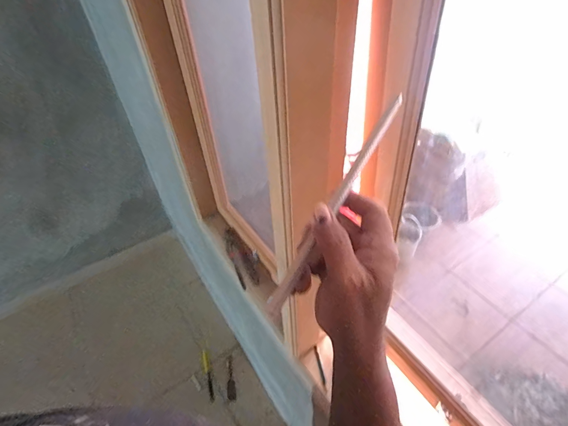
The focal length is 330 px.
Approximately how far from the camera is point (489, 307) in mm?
1877

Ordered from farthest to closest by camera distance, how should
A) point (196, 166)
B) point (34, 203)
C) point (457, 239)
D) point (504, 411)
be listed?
1. point (457, 239)
2. point (34, 203)
3. point (504, 411)
4. point (196, 166)

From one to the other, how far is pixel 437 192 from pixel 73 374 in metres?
2.373

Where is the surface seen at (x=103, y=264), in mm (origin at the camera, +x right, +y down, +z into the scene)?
(-1118, 316, 2018)

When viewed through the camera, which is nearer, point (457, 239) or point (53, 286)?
point (53, 286)

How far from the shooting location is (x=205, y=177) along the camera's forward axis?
1021mm

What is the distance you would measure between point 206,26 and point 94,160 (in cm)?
132.8

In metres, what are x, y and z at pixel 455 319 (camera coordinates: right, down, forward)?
(0.935, 0.584, 1.785)

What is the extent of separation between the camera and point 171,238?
209.4 cm

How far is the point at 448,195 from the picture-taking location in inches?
83.40

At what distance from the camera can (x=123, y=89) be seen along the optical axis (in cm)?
150.8

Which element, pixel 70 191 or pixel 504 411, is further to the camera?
pixel 70 191

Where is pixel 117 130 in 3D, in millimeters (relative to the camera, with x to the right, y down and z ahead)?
(-843, -420, 1655)

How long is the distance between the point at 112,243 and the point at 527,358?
2.428 metres

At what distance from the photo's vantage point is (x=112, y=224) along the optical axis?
1963 millimetres

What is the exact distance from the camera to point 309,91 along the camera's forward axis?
35.8cm

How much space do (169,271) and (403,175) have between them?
6.121 feet

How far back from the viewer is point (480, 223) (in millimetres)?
2262

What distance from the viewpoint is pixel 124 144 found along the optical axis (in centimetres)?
171.5

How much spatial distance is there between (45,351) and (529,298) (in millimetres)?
2772

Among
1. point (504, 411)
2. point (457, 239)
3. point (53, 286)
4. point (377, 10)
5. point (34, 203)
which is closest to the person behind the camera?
point (377, 10)

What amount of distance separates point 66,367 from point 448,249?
2.364 meters

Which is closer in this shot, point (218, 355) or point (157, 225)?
point (218, 355)
